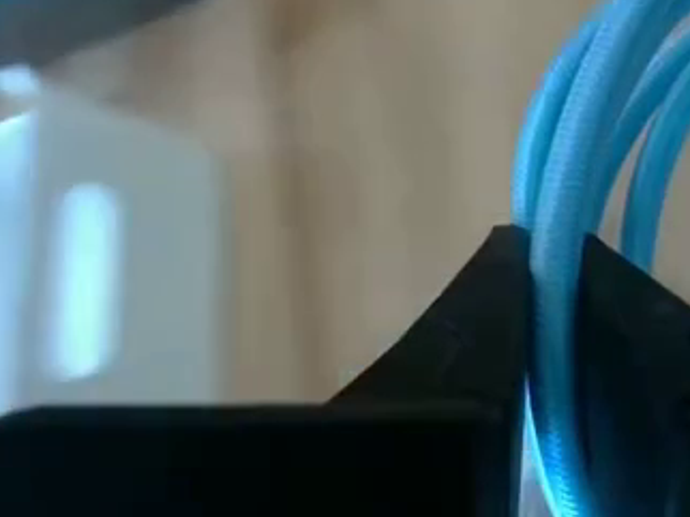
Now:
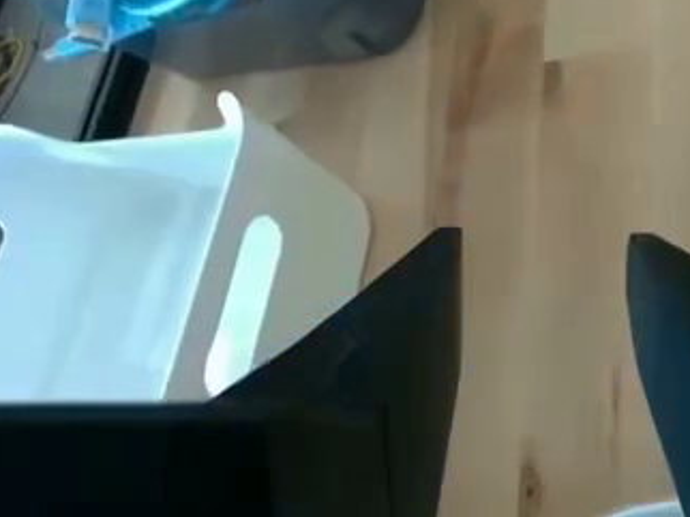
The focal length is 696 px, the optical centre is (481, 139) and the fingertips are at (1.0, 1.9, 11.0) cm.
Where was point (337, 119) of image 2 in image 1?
[168, 74]
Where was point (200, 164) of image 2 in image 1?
[27, 154]
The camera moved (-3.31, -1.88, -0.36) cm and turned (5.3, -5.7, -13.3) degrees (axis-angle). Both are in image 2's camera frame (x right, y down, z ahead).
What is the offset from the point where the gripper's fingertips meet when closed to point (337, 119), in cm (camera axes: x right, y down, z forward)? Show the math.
Match in image 1: (168, 74)
Lens distortion: small
Without the rotation = (168, 74) rotated by (-5.3, 5.7, 13.3) degrees = (264, 80)
Disparity in x = 264 - 337 = -73 px
Pixels from centre = 264 - 481 = -217 px
Depth = (focal length × move right - pixels from centre × move ahead) / disparity = (696 × (-3.31) - (-217) × (-0.36)) / (-73) = (-2303.76 - 78.12) / (-73) = -2381.88 / (-73) = 32.6 cm
Right of the camera = (x - centre x) × depth / focal length = (337 - 481) × 32.6 / 696 = -6.7 cm
Down from the camera = (y - centre y) × depth / focal length = (119 - 139) × 32.6 / 696 = -0.9 cm
From the fingertips = (right, down, depth) - fingertips = (-6.7, -0.9, 32.6) - (1.0, 1.9, 11.0) = (-7.7, -2.8, 21.6) cm
Is that point where the fingertips would close? no
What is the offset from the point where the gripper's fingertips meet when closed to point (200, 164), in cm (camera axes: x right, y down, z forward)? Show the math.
Match in image 1: (27, 154)
Lens distortion: small
Without the rotation = (27, 154) rotated by (-5.3, 5.7, 13.3) degrees = (121, 124)
Disparity in x = 121 - 200 = -79 px
Pixels from centre = 121 - 481 = -360 px
Depth = (focal length × move right - pixels from centre × move ahead) / disparity = (696 × (-3.31) - (-360) × (-0.36)) / (-79) = (-2303.76 - 129.6) / (-79) = -2433.36 / (-79) = 30.8 cm
Right of the camera = (x - centre x) × depth / focal length = (200 - 481) × 30.8 / 696 = -12.4 cm
Down from the camera = (y - centre y) × depth / focal length = (164 - 139) × 30.8 / 696 = 1.1 cm
From the fingertips = (right, down, depth) - fingertips = (-12.4, 1.1, 30.8) - (1.0, 1.9, 11.0) = (-13.4, -0.8, 19.8) cm
Is that point where the fingertips would close? no
